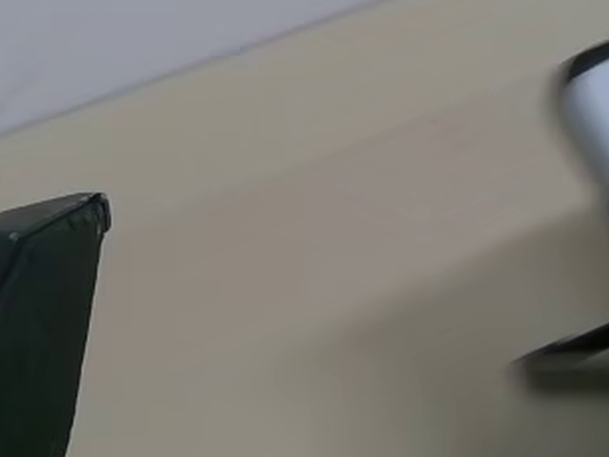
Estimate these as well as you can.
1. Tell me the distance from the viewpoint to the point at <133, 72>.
Around 48 cm
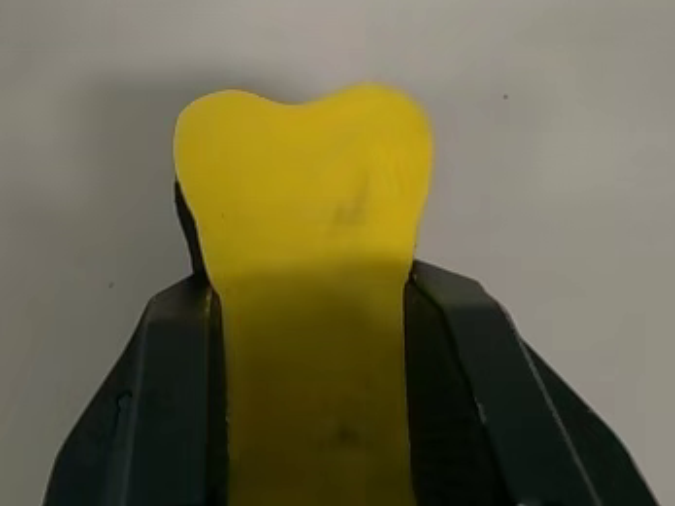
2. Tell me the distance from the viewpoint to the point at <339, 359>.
Around 9 cm
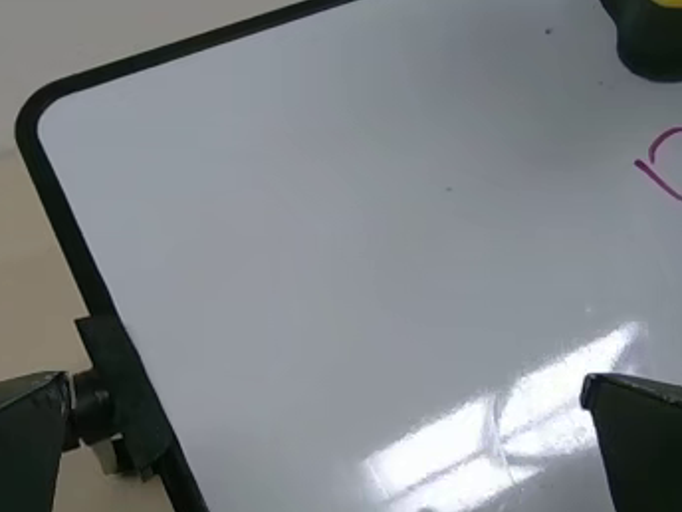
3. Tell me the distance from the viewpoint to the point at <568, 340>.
Around 17 cm
